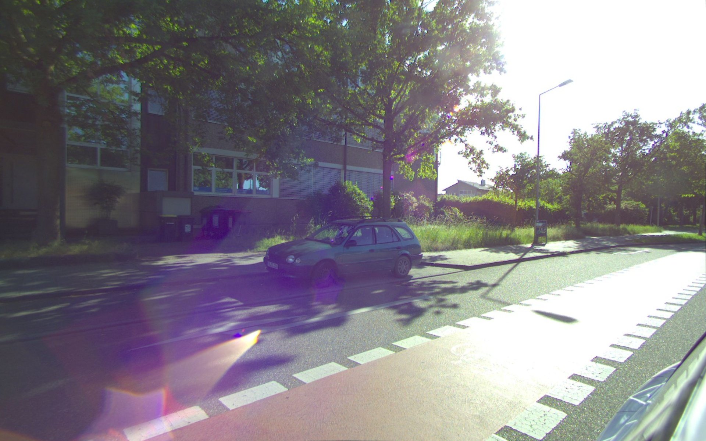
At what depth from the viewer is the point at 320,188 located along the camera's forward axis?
2414 centimetres

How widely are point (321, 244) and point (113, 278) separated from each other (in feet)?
14.0

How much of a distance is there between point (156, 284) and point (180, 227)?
822 centimetres

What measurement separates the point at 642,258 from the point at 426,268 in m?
9.55

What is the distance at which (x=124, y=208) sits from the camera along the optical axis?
659 inches

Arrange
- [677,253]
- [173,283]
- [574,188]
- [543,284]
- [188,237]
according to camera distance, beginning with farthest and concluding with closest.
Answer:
1. [574,188]
2. [677,253]
3. [188,237]
4. [543,284]
5. [173,283]

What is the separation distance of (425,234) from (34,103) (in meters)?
13.6

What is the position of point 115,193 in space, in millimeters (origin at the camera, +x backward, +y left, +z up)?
(-14408, 9186, 871)

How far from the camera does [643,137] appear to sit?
36020 mm

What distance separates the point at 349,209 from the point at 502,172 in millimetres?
12462

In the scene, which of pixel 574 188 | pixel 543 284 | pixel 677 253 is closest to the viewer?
pixel 543 284

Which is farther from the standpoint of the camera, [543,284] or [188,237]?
[188,237]

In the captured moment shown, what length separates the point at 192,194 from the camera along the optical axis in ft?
61.7

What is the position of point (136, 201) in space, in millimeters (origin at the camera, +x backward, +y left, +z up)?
(-17078, 9888, 650)

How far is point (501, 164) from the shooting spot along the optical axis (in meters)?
24.5

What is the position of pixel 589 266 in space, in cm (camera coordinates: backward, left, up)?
(-1136, -751, -152)

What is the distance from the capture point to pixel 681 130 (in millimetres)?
30458

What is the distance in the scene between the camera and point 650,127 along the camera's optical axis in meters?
35.0

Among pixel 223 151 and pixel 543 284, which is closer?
pixel 543 284

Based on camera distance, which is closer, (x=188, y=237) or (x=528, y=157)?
(x=188, y=237)

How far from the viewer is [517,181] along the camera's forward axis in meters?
23.0

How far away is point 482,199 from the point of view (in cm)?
2846

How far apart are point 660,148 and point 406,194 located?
28452mm
